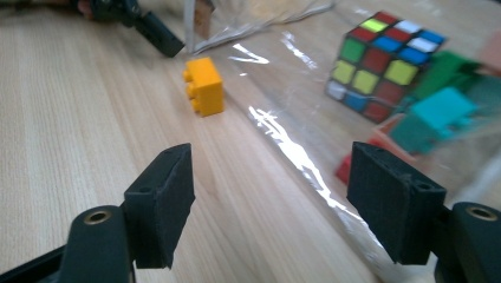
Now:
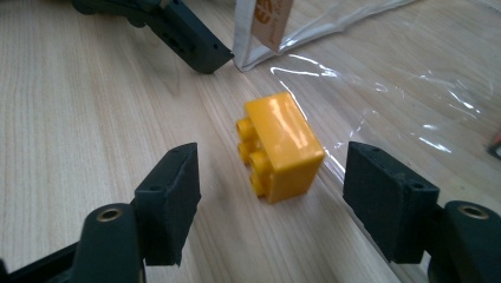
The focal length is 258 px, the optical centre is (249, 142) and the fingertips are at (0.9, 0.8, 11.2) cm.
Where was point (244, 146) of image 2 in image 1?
[187, 87]
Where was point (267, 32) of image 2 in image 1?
[201, 30]
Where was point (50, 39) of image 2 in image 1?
[66, 38]
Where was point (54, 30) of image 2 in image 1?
[68, 32]
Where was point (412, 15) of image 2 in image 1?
[310, 27]
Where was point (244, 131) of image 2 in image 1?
[185, 76]
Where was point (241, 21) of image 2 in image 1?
[188, 24]
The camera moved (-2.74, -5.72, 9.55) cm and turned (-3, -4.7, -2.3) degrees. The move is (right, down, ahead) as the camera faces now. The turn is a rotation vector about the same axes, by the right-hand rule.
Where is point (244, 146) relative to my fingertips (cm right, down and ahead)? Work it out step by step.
Same point in image 1: (187, 87)
Lens distortion: small
Without the rotation = (187, 87) rotated by (3, 4.7, 2.3) degrees = (211, 72)
Parallax in y = 72 - 146 = -74 px
Pixels from centre = 72 - 142 = -70 px
Depth = (focal length × move down - pixels from centre × move ahead) / parallax = (258 × (-5.72) - (-70) × 9.55) / (-74) = (-1475.76 - (-668.5)) / (-74) = -807.26 / (-74) = 10.9 cm
Right of the camera = (x - centre x) × depth / focal length = (244 - 249) × 10.9 / 258 = -0.2 cm
Down from the camera = (y - centre y) × depth / focal length = (146 - 142) × 10.9 / 258 = 0.2 cm
From the fingertips = (right, down, depth) - fingertips = (-0.2, 0.2, 10.9) - (0.9, 0.8, 11.2) = (-1.1, -0.6, -0.3) cm
Would the fingertips close on that exact spot? yes
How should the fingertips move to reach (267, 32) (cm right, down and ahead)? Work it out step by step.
Same point in image 1: (201, 30)
Lens distortion: small
Without the rotation = (201, 30) rotated by (3, 4.7, 2.3) degrees = (227, 13)
Parallax in x = 227 - 267 = -40 px
Pixels from centre = 227 - 249 = -22 px
Depth = (focal length × move right - pixels from centre × move ahead) / parallax = (258 × (-2.74) - (-22) × 9.55) / (-40) = (-706.92 - (-210.1)) / (-40) = -496.82 / (-40) = 12.4 cm
Right of the camera = (x - centre x) × depth / focal length = (267 - 249) × 12.4 / 258 = 0.9 cm
Down from the camera = (y - centre y) × depth / focal length = (32 - 142) × 12.4 / 258 = -5.3 cm
From the fingertips = (right, down, depth) - fingertips = (0.9, -5.3, 12.4) - (0.9, 0.8, 11.2) = (0.0, -6.1, 1.2) cm
Would the fingertips close on that exact spot? no
